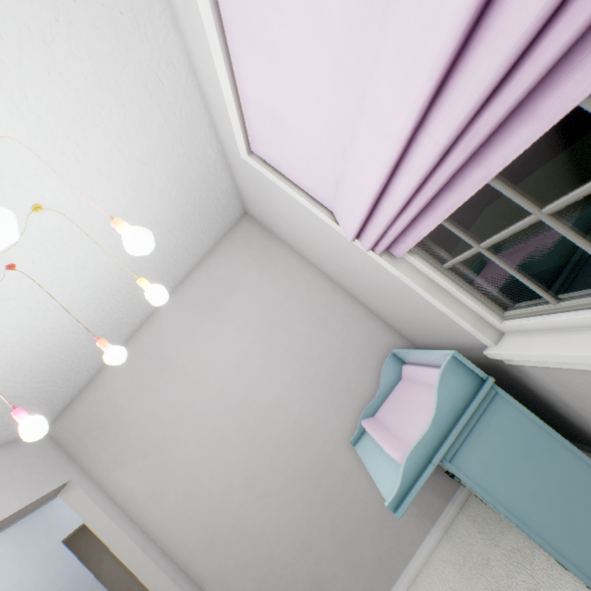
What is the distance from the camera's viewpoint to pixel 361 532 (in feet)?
6.42

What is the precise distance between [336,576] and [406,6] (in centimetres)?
271

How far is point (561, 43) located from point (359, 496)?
233 cm

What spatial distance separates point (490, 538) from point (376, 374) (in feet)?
3.49

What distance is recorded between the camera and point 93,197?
116cm

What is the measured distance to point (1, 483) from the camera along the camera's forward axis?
1.58m

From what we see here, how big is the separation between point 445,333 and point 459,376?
0.36 metres

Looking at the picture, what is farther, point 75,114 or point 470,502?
point 470,502

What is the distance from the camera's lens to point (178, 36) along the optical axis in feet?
3.32

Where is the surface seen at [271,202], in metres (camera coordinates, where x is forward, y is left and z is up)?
(1.75, 0.14, 0.55)

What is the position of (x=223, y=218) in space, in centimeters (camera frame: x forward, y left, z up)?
(211, 52, 55)

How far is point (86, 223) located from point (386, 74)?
1.21m

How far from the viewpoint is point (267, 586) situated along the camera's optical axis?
1.90 m

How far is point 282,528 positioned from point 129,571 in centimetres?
316

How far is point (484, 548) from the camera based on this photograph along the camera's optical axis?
1.66 m

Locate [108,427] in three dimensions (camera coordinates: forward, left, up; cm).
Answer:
(207, 131, -92)

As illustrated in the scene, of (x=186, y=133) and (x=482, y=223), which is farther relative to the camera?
(x=482, y=223)

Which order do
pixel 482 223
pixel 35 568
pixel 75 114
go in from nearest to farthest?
pixel 75 114 → pixel 35 568 → pixel 482 223

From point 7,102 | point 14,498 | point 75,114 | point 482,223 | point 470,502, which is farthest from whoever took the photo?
point 482,223

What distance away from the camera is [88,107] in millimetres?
931

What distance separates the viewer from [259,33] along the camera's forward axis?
0.81 metres

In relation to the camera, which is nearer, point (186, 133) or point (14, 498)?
point (186, 133)

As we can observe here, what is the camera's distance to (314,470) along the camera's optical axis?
2021 millimetres
